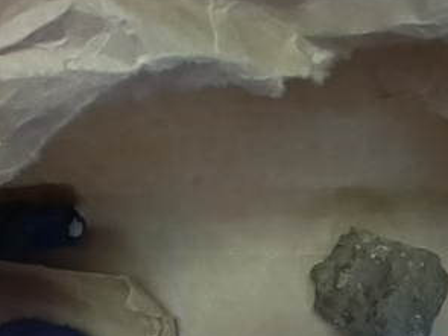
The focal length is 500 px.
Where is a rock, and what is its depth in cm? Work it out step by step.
Position in the image: (381, 288)
Edges: (310, 273), (433, 320)
Span in pixels = √((433 - 310)² + (320 - 273)²) = 132 px
Actual span ≈ 3.4 cm
Depth = focal length × actual span / span in pixels = 500 × 3.4 / 132 = 12.9 cm
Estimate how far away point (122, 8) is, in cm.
6.1
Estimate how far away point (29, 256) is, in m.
0.15
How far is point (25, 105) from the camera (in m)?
0.06
